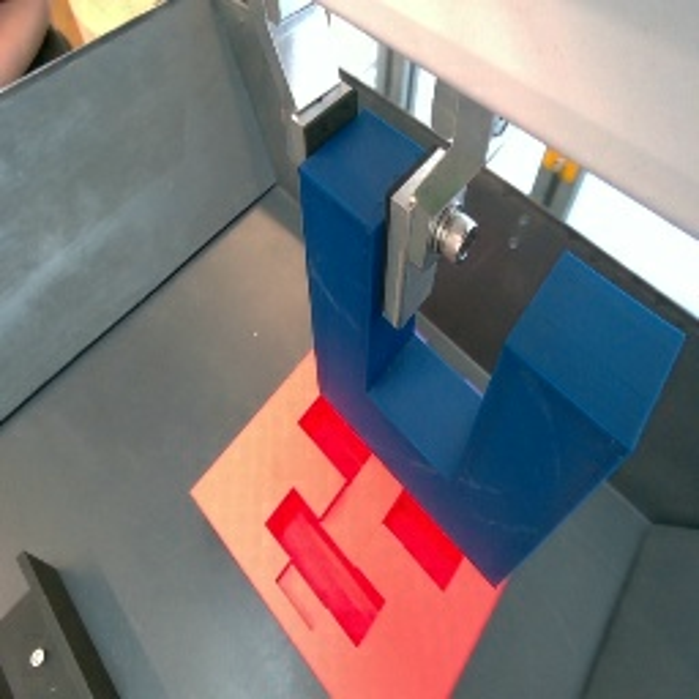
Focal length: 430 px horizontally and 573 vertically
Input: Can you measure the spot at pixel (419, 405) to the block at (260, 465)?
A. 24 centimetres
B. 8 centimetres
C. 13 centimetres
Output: A. 24 centimetres
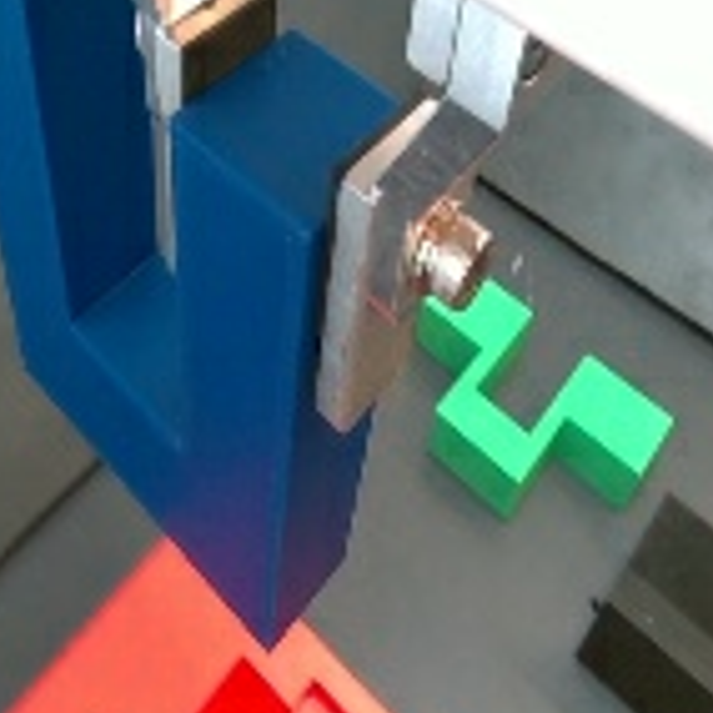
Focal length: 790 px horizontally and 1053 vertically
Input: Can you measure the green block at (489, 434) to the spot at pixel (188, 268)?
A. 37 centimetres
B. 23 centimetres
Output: A. 37 centimetres
